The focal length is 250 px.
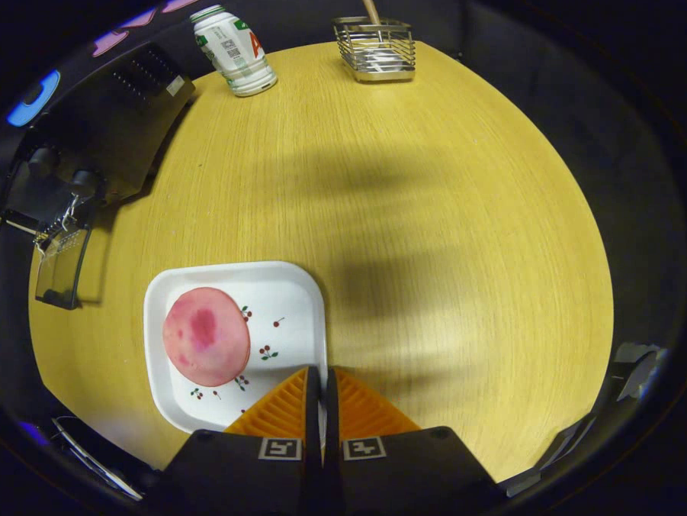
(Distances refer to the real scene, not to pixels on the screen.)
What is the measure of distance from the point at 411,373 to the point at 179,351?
17.1 centimetres

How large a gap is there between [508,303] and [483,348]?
39mm

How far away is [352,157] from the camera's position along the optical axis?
187mm

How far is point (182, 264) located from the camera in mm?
183

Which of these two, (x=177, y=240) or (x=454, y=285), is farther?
(x=177, y=240)

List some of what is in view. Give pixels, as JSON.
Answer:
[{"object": "white bottle", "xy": [233, 50]}, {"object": "toaster oven", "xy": [90, 139]}]

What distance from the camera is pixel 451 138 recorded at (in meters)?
0.182

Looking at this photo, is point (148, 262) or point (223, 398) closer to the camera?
point (223, 398)

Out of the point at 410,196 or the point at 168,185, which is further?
the point at 168,185

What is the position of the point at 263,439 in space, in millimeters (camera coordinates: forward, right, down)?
(61, -26, 72)

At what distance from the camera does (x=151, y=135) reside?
0.625 feet

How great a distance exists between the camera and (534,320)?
0.444 ft

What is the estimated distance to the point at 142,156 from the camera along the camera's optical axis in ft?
0.612

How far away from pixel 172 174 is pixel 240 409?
0.276 metres

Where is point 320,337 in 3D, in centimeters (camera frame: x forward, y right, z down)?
(14.2, -1.3, 5.4)

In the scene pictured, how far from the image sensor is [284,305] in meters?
0.160

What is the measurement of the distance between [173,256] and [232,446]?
19.2 cm

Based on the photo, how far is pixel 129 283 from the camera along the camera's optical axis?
18.9 centimetres
